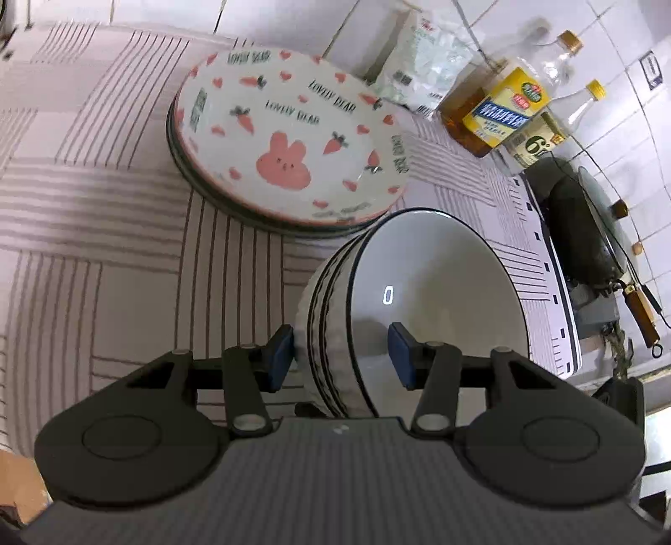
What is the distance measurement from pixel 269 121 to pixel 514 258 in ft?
1.161

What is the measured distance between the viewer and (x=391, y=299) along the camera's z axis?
171 mm

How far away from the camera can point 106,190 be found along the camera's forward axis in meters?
0.178

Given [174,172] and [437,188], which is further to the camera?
[437,188]

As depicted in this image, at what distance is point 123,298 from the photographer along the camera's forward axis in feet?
0.531

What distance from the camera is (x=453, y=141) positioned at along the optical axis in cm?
43.0

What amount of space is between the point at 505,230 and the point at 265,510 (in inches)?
17.70

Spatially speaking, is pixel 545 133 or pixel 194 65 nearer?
pixel 194 65

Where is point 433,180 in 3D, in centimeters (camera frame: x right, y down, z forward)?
(11.5, -9.7, 35.8)

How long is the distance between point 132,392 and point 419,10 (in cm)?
44.4

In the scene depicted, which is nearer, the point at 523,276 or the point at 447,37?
the point at 447,37

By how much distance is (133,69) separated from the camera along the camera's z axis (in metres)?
0.222

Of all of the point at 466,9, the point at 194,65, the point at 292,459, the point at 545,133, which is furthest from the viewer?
the point at 545,133

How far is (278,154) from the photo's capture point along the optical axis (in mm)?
232

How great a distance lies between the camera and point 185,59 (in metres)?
0.255

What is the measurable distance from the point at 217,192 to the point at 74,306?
0.121 m

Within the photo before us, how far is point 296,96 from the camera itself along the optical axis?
26.9 cm

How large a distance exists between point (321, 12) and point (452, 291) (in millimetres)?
356

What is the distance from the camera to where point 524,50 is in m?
0.319

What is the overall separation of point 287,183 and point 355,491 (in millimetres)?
210

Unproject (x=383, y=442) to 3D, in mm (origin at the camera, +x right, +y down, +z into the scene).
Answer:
(9, 37, 55)

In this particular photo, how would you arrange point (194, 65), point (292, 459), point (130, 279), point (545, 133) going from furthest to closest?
1. point (545, 133)
2. point (194, 65)
3. point (130, 279)
4. point (292, 459)

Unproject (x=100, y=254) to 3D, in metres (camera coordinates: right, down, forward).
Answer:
(-0.157, -0.003, 0.163)
